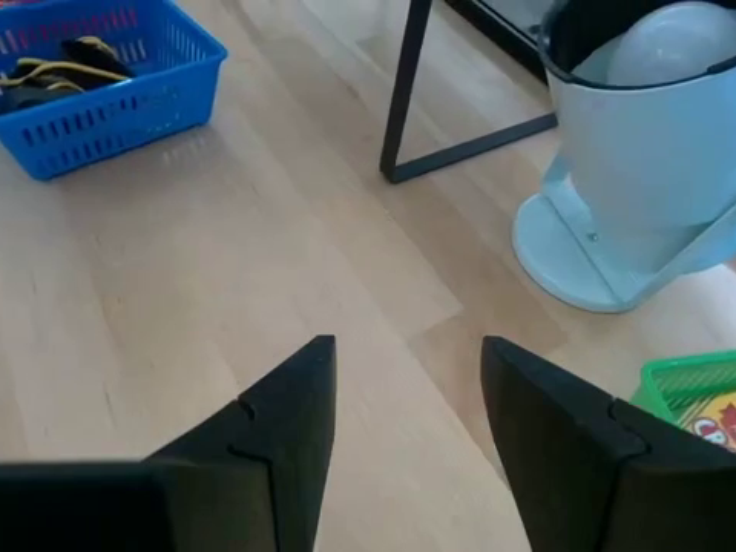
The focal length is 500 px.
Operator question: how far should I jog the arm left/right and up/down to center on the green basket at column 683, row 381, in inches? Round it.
6 inches right, 3 inches down

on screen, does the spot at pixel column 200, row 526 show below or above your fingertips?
below

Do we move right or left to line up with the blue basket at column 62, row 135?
left

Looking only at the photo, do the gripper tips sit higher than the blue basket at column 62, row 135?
no

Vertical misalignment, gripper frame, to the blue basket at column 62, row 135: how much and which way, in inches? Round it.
1 inch up

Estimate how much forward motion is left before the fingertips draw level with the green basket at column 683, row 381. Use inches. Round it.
5 inches

